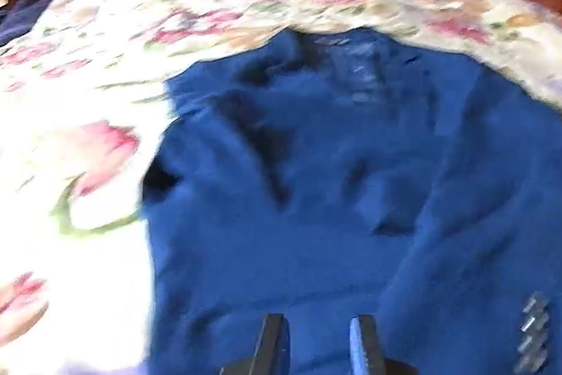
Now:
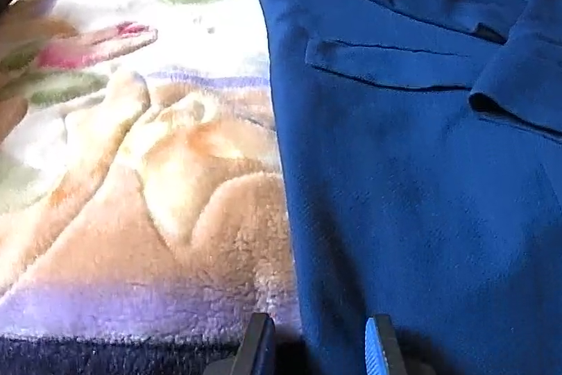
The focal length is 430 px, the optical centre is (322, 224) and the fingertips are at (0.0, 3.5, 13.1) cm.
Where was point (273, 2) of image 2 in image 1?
[157, 240]
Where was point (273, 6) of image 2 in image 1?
[157, 247]
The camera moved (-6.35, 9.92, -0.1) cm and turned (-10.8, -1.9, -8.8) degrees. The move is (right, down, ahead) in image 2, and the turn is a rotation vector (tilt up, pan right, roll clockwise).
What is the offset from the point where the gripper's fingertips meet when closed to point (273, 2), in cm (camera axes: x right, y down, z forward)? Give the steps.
Same point in image 1: (157, 240)
Lens distortion: too large to triangulate
Estimated depth ≈ 26.7 cm
Right of the camera ≈ -3.4 cm
Down from the camera ≈ -15.3 cm
From the fingertips = (right, down, depth) − fingertips = (-3.4, -15.3, 26.7) − (0.0, 3.5, 13.1) = (-3.4, -18.8, 13.6) cm
Would the fingertips close on that exact spot? no
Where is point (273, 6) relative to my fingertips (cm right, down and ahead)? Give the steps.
Same point in image 1: (157, 247)
Lens distortion: too large to triangulate
Estimated depth ≈ 26.3 cm
Right of the camera ≈ -3.3 cm
Down from the camera ≈ -14.7 cm
From the fingertips = (right, down, depth) − fingertips = (-3.3, -14.7, 26.3) − (0.0, 3.5, 13.1) = (-3.3, -18.2, 13.2) cm
Would the fingertips close on that exact spot? no
